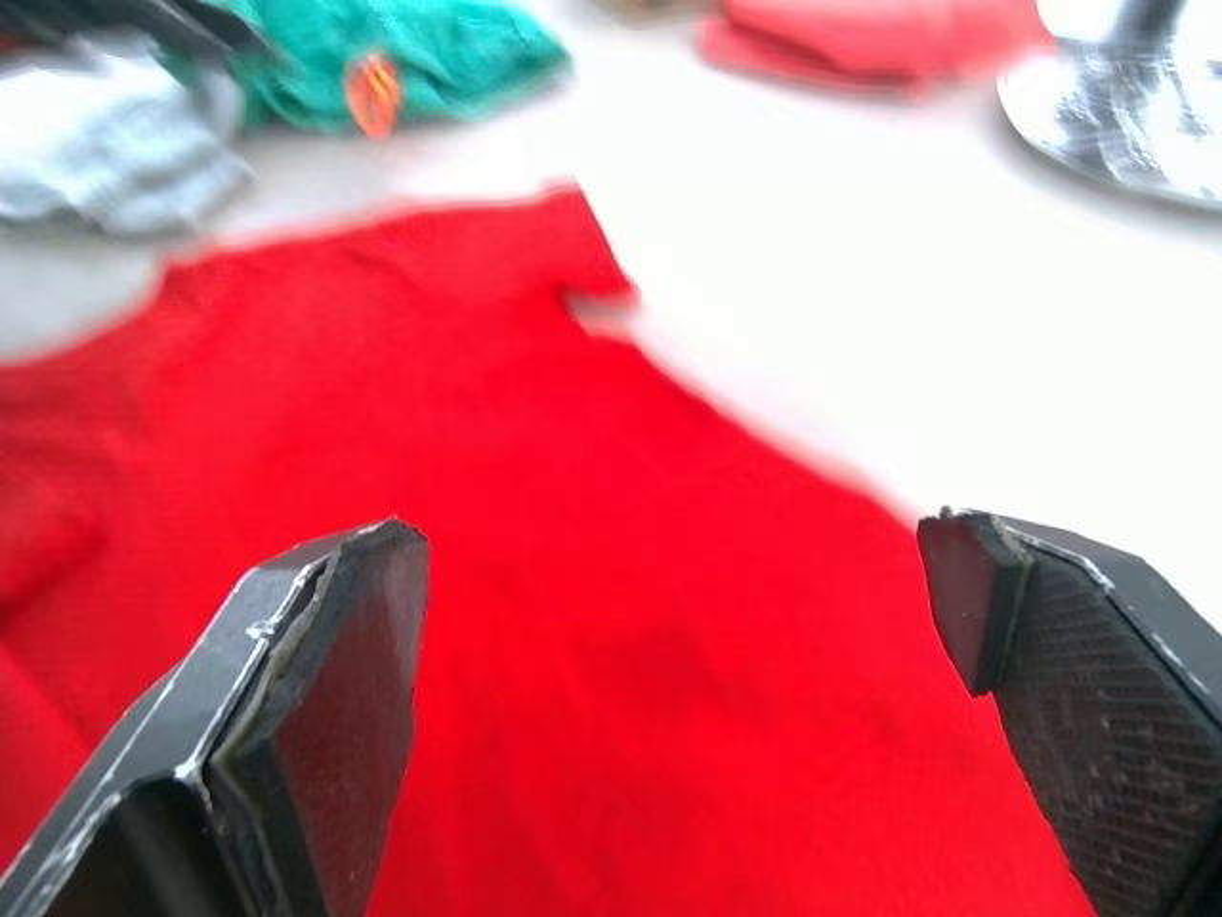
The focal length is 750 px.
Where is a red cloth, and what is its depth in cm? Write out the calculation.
Location: (909, 48)
Endpoints: (699, 44), (1039, 44)
Span in pixels = 1039 - 699 = 340 px
True span ~ 23.0 cm
Distance from the camera = focal length * true span / span in pixels = 750 * 23.0 / 340 = 50.7 cm
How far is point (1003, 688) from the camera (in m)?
0.09
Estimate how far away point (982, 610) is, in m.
0.08
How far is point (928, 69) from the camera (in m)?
0.46
